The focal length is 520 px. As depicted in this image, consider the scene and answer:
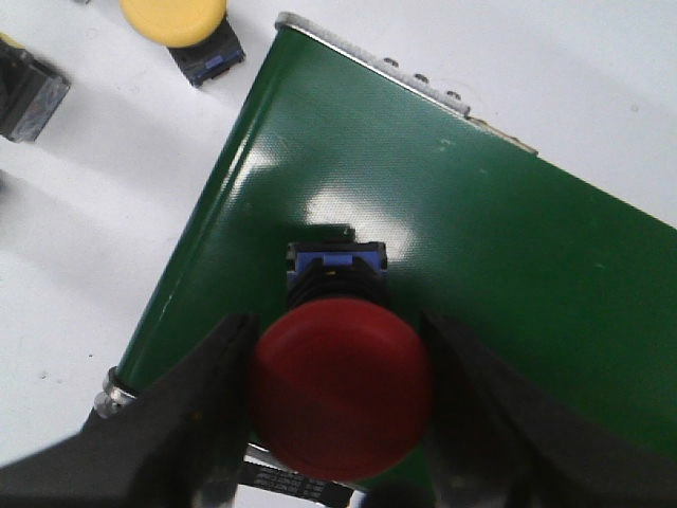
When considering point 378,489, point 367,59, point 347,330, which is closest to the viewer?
point 347,330

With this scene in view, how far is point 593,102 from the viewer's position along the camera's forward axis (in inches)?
10.95

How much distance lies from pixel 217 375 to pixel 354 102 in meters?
0.132

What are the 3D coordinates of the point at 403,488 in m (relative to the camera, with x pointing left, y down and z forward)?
(-0.016, 0.066, 0.133)

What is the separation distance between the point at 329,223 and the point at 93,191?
131 mm

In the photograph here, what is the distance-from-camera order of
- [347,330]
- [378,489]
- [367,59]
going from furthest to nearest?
[367,59]
[378,489]
[347,330]

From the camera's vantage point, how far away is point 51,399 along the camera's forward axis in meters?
0.263

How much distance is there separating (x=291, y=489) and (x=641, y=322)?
0.164 meters

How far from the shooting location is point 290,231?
19.9 cm

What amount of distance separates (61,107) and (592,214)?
24.5cm

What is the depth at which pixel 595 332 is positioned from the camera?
0.702 ft

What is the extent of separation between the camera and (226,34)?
8.76 inches

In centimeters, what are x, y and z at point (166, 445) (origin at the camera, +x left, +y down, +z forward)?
(2.2, 2.7, 6.7)

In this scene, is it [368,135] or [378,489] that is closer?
[378,489]

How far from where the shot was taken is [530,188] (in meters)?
0.206

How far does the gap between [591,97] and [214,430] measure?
26.8 cm

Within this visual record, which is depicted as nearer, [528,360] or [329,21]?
[528,360]

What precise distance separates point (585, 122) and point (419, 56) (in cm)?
9.6

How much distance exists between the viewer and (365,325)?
0.339 feet

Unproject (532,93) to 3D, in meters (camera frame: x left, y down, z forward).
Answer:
(-0.102, -0.072, 0.274)

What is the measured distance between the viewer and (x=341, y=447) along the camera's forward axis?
0.103m

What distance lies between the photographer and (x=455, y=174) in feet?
0.666

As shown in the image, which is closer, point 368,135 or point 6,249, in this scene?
point 368,135
